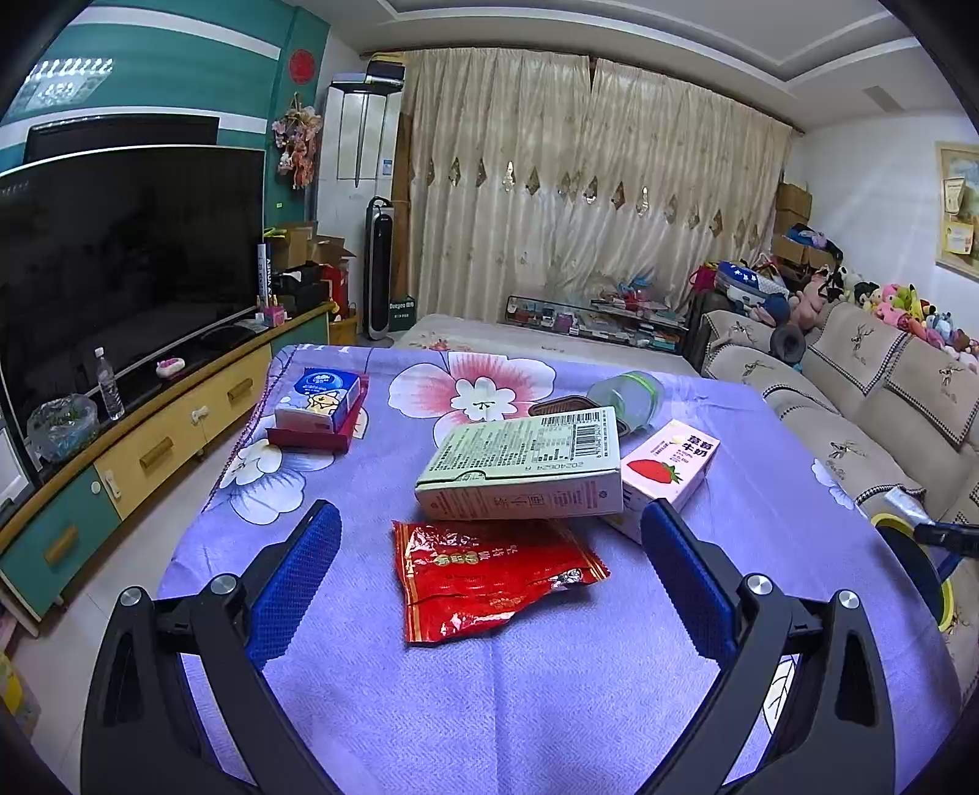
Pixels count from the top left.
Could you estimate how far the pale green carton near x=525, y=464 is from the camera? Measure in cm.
The estimated depth of the pale green carton near x=525, y=464 from the camera is 20.4 cm.

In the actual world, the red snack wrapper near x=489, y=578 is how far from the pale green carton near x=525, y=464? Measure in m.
The distance from the red snack wrapper near x=489, y=578 to the pale green carton near x=525, y=464 is 0.066 m.

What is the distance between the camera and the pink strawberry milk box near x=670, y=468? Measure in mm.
The pink strawberry milk box near x=670, y=468 has a depth from the camera of 234 mm.

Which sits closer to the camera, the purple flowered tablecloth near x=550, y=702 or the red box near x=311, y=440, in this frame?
Between the purple flowered tablecloth near x=550, y=702 and the red box near x=311, y=440, the lens is nearest to the purple flowered tablecloth.

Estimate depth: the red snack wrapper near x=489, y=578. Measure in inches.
The z-distance from the camera to the red snack wrapper near x=489, y=578 is 7.3 in.

